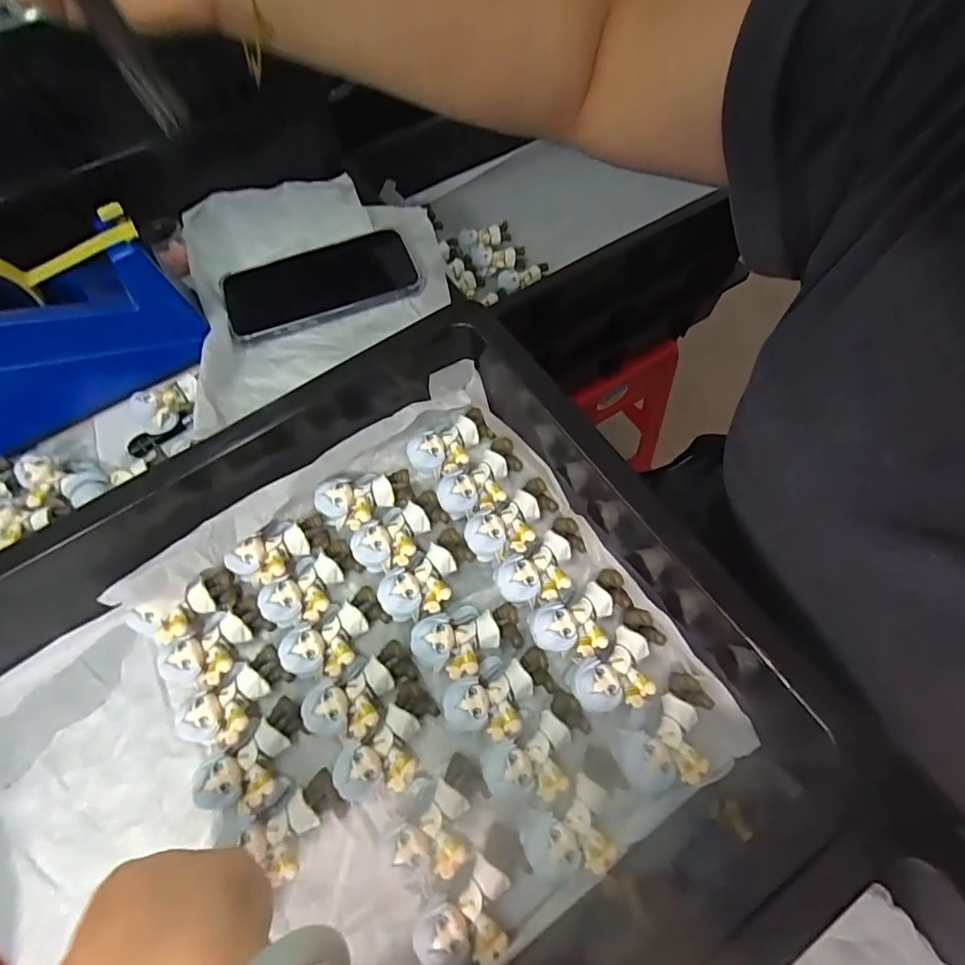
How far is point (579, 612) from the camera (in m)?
0.285
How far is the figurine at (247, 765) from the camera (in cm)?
27.4
